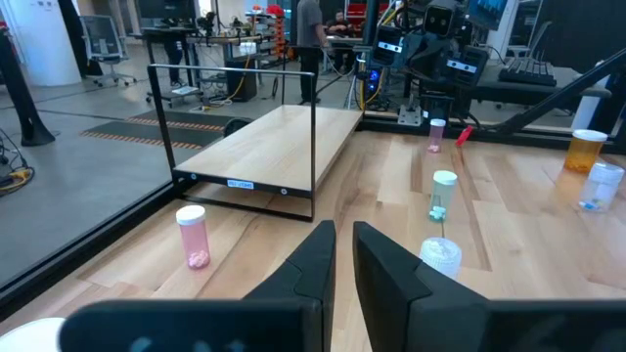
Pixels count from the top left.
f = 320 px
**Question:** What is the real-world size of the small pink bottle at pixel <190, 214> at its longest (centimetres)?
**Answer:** 6.5 cm

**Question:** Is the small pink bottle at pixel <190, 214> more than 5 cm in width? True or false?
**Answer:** false

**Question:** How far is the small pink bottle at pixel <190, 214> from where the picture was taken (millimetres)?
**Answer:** 314 mm

